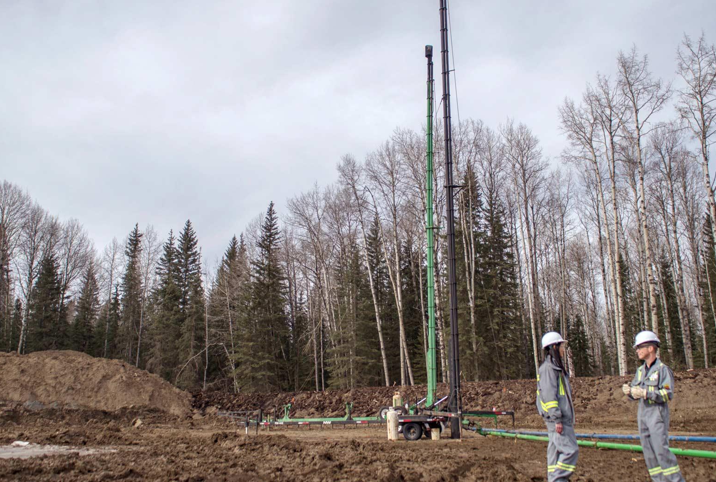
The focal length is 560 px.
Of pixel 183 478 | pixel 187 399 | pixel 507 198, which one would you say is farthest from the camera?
pixel 507 198

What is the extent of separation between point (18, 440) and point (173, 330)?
3069 centimetres

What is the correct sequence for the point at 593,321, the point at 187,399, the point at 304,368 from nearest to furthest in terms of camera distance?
the point at 187,399 < the point at 304,368 < the point at 593,321

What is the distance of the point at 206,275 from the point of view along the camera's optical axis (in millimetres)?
50636

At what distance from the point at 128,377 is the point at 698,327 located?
4617 cm

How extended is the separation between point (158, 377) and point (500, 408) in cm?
1661

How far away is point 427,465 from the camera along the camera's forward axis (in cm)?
881

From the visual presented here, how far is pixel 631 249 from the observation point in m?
44.1

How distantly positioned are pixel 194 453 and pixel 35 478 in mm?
3702

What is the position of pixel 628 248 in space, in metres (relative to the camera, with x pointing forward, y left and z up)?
(44.38, -21.76, -0.60)

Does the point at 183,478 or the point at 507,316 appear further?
the point at 507,316

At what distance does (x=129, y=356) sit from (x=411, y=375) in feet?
94.3

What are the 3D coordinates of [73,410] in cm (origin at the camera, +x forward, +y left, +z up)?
(2370, 1164, -695)

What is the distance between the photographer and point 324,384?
1509 inches

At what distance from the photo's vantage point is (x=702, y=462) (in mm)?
8043

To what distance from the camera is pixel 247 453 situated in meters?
10.8

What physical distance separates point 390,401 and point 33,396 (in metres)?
15.2

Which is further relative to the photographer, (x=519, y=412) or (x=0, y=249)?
(x=0, y=249)

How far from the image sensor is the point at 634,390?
20.0ft

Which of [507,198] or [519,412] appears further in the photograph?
[507,198]

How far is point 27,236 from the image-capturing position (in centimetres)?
4427

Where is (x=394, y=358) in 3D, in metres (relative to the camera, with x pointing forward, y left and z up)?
(36.62, -2.37, -7.65)

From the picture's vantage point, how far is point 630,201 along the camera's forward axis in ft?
101
